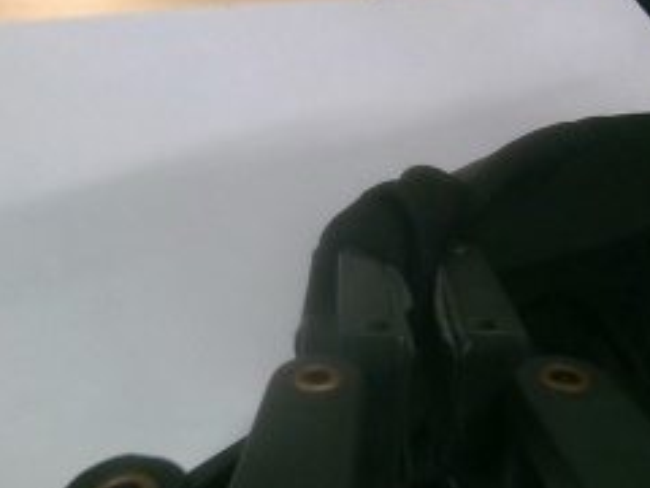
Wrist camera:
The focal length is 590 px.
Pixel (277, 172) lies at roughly 0.286 m from the camera.
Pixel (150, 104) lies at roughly 0.278 m from the camera.
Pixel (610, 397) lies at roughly 0.065 m from the camera.
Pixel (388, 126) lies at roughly 0.330 m from the camera.
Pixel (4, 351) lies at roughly 0.207 m from the camera.
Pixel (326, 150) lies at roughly 0.304 m from the camera.
